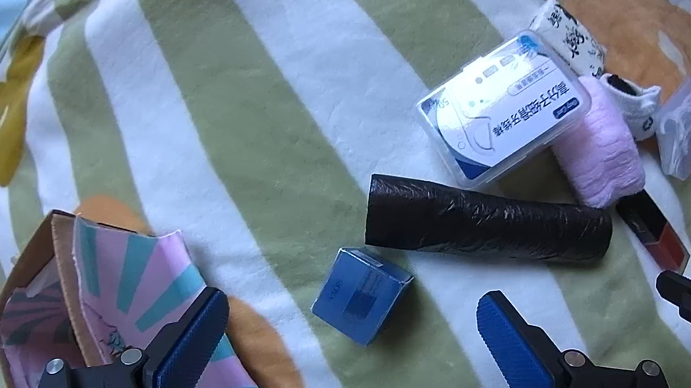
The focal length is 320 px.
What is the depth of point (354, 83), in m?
0.19
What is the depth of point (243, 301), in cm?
18.5
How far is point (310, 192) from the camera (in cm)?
19.0
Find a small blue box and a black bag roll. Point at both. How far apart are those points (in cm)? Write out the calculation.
Small blue box: pixel (363, 287), depth ≈ 14.4 cm
Black bag roll: pixel (410, 214), depth ≈ 15.5 cm
Offset across the image ≈ 4.2 cm
Depth offset = 15.5 - 14.4 = 1.1 cm
Distance = sqrt(offset across the image^2 + depth offset^2) = sqrt(4.2^2 + 1.1^2) = 4.3 cm
